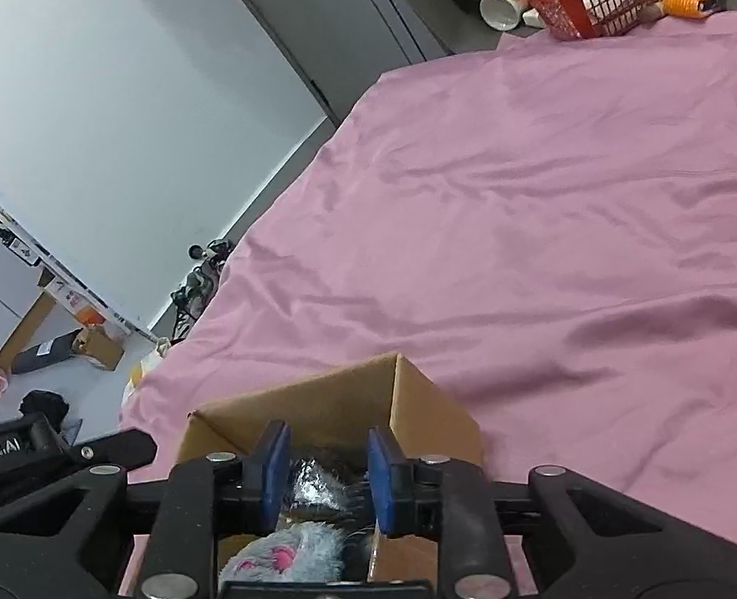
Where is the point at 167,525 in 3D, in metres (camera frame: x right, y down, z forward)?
(-0.028, 0.033, 0.068)

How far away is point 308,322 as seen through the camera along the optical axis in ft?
1.42

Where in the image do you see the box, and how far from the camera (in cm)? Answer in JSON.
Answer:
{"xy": [334, 393], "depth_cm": 26.1}

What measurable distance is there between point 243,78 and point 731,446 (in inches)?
61.38

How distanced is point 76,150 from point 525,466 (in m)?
1.34

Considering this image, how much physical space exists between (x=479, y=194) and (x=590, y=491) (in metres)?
0.36

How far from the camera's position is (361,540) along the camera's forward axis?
0.23 metres

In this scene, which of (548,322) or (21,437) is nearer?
(21,437)

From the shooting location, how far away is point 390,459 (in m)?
0.10

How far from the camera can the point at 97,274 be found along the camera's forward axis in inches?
51.74

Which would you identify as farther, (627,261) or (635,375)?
(627,261)

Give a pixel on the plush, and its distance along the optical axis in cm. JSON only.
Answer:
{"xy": [284, 554], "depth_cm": 24.4}

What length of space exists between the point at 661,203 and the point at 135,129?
1.34 m

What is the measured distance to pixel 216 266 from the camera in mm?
1365

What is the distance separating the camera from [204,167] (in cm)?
145.3

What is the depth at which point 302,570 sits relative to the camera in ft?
0.72

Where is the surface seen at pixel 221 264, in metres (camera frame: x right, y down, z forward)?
(-0.382, -0.092, 1.358)

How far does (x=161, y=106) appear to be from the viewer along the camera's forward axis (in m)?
1.32

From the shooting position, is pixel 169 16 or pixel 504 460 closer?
pixel 504 460
